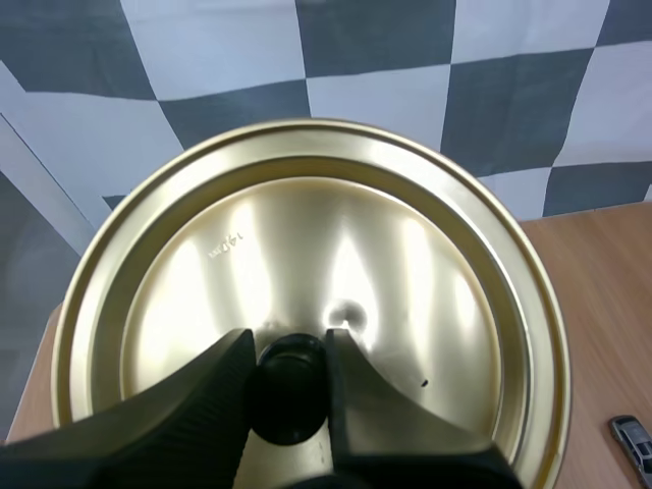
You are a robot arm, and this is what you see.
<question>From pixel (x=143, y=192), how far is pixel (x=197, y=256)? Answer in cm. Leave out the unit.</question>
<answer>3.2</answer>
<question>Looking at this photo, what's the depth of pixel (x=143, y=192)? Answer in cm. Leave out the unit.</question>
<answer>15.1</answer>
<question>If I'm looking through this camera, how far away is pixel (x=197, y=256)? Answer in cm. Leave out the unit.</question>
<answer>15.6</answer>
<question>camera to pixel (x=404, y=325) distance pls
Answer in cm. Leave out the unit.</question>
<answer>14.9</answer>
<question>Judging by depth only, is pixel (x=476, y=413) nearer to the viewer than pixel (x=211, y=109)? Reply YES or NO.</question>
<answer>YES</answer>
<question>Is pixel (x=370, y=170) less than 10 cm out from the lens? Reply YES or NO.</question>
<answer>NO</answer>
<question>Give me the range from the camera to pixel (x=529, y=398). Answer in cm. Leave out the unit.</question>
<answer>13.6</answer>
